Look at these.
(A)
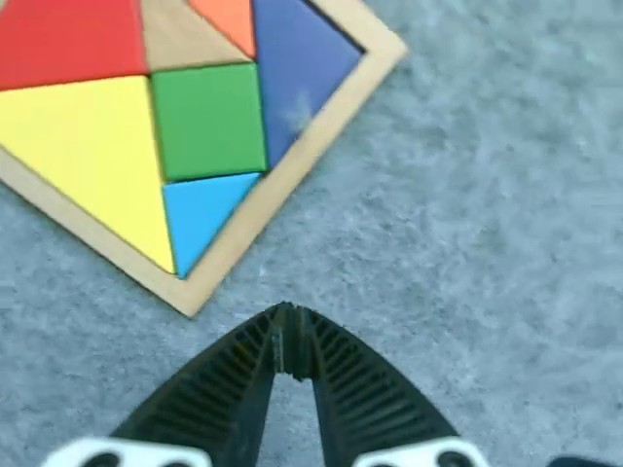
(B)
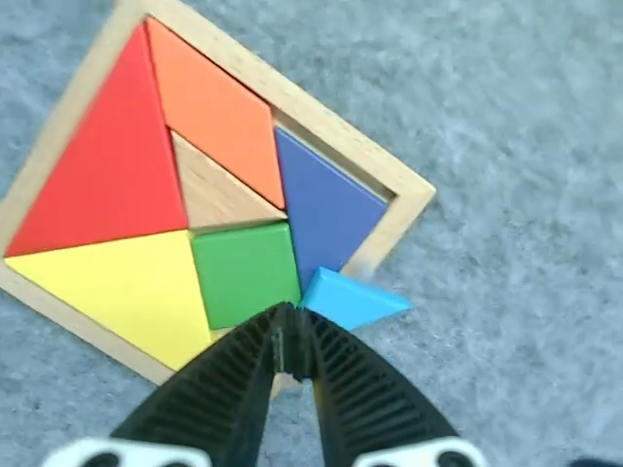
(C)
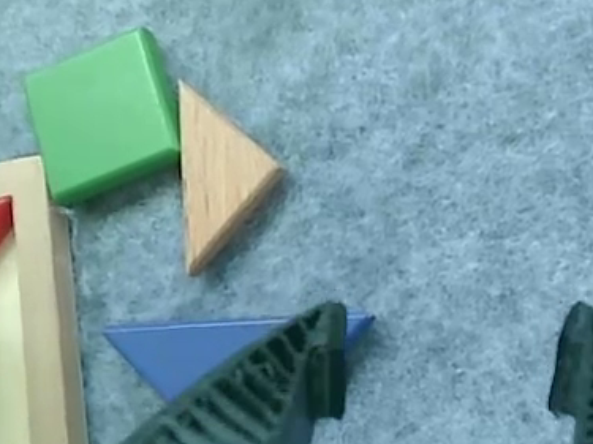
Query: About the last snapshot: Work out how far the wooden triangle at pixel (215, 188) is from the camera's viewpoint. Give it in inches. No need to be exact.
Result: 7 in, roughly.
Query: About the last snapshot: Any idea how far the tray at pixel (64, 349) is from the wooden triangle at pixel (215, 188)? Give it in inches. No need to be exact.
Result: It comes to 2 in.
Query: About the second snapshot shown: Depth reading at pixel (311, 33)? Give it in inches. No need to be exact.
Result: That's 6 in.
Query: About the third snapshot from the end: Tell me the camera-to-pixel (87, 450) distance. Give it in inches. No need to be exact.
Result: Roughly 3 in.
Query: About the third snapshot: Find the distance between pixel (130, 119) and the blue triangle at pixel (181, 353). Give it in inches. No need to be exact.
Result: It's about 2 in.
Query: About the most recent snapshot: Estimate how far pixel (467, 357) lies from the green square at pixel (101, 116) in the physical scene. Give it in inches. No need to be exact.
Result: roughly 4 in
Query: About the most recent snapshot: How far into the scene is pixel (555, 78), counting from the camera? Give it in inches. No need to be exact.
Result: Around 6 in.
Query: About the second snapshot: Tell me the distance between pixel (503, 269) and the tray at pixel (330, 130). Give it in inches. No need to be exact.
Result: I'd say 3 in.
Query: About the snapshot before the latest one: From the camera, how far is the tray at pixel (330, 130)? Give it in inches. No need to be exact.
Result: Its depth is about 6 in.
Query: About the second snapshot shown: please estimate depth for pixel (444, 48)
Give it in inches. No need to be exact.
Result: The camera is 6 in from pixel (444, 48).
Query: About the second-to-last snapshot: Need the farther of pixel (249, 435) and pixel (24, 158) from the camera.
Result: Pixel (24, 158) sits farther back.
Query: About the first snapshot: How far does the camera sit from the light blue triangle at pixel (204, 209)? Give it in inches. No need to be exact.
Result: About 6 in.
